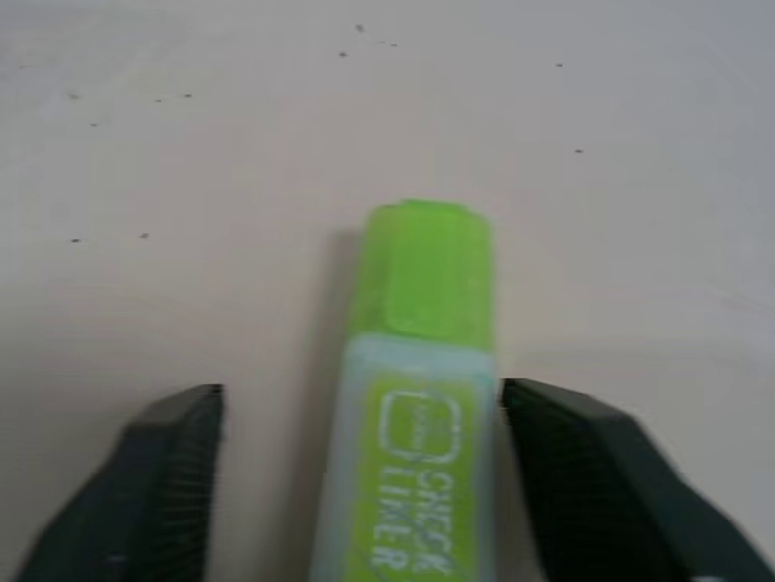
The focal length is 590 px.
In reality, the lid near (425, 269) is 0.026m wide.
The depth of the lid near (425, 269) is 0.110m.
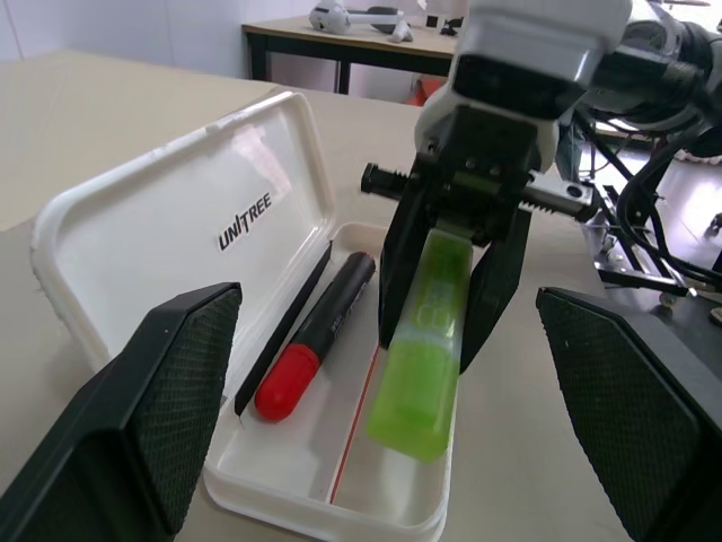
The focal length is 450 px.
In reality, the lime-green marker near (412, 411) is 0.022m wide.
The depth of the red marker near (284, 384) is 0.196m.
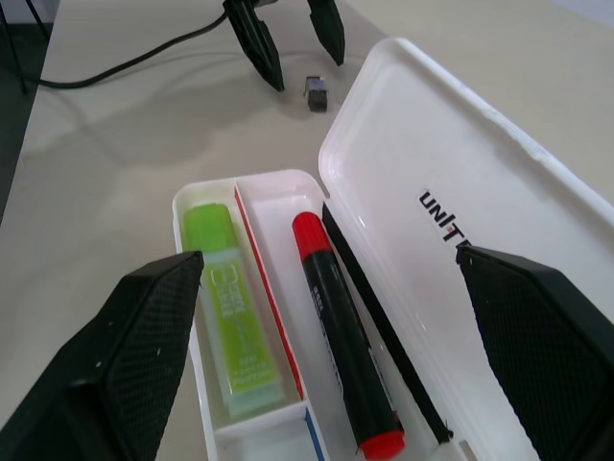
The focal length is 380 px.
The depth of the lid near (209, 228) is 0.208m.
